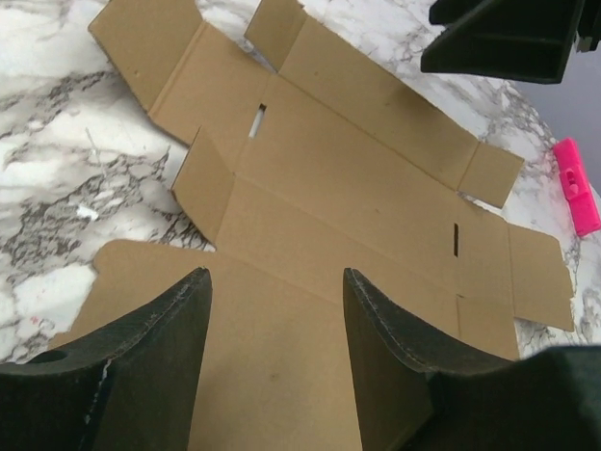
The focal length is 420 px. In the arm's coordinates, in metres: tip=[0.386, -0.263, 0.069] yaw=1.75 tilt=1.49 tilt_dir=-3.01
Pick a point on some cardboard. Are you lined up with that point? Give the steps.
Cardboard: at (329, 164)
Where the gripper would land, going straight down: (215, 325)
Offset right in the image ≈ 0.064 m
Offset up in the image ≈ 0.122 m
Image right, in the arm's axes = (cos(yaw), sin(yaw)) = (cos(1.75), sin(1.75)) = (-0.178, 0.984)
Image up, in the arm's axes = (-sin(yaw), cos(yaw)) = (-0.984, -0.178)
Move = offset right · image right + offset up · image up = 0.064 · (-0.178, 0.984) + 0.122 · (-0.984, -0.178) = (-0.131, 0.041) m
Goal = tip + move = (0.386, -0.263) + (-0.131, 0.041) = (0.255, -0.222) m
Length of the move = √((-0.131)² + 0.041²) = 0.137 m
Lined up (within 0.02 m)? 0.137 ≥ 0.02, so no
